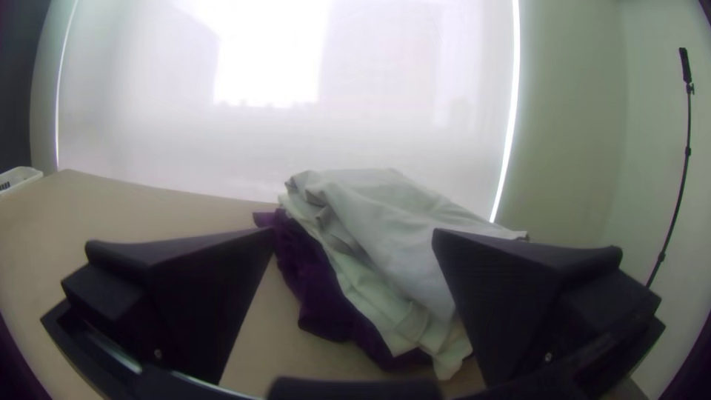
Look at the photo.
The surface at (x=558, y=193) is at a depth of 59.5 centimetres.
The z-distance from the camera to the surface at (x=501, y=100) is 67.6 centimetres.
Relative to the camera, the surface at (x=282, y=117) sits at a depth of 63.1 centimetres.
Out of the surface at (x=374, y=219) and the surface at (x=183, y=146), closest to the camera is the surface at (x=374, y=219).
From the lens, the surface at (x=209, y=301) is about 5.7 centimetres away.
The surface at (x=501, y=100) and the surface at (x=209, y=301) are 83.1 centimetres apart.
The distance between the lens and the surface at (x=473, y=137) is 69.4 centimetres.
